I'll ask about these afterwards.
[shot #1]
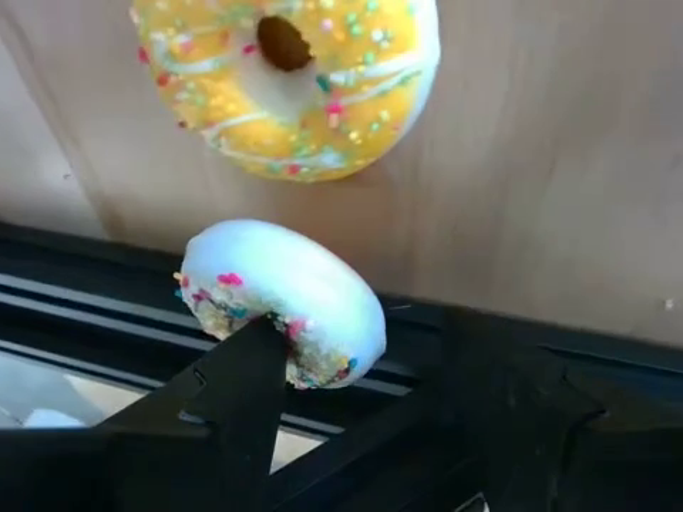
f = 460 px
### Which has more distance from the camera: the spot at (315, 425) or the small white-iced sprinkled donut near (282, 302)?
the spot at (315, 425)

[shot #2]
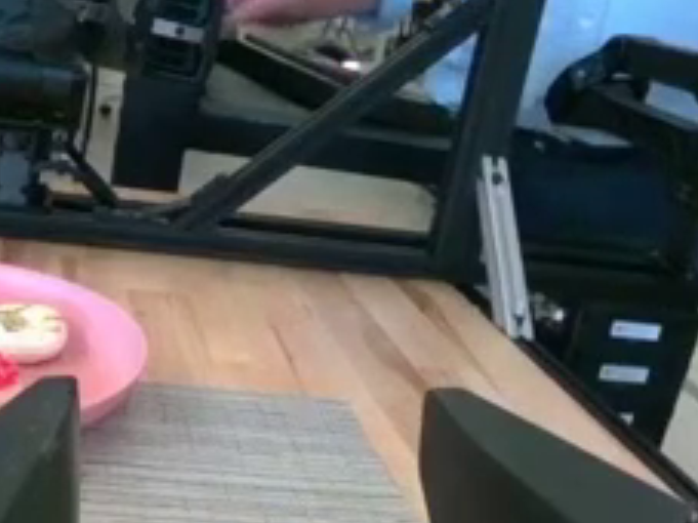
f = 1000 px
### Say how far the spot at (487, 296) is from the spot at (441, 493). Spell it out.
seventy-six centimetres

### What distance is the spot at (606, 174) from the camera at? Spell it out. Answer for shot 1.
nine centimetres

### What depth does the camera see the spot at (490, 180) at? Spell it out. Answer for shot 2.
eighty-one centimetres

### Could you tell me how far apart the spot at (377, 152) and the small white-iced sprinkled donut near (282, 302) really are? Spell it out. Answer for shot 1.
four centimetres

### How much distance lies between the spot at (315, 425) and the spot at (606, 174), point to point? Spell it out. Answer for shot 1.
ten centimetres

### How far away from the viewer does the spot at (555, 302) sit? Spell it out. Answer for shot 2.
ninety-two centimetres

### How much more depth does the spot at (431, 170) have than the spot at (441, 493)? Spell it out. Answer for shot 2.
seventy-four centimetres

